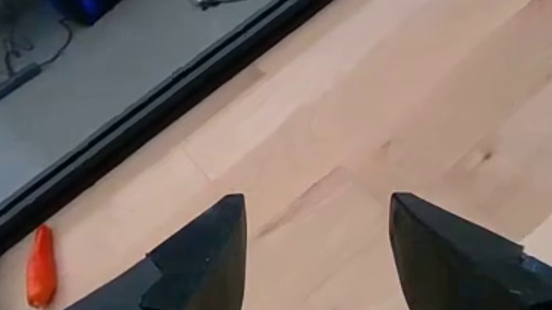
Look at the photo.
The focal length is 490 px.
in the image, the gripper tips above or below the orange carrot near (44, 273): above
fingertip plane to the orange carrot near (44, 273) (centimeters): 13.9
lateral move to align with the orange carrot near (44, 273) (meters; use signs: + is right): -0.143
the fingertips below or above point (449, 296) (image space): above
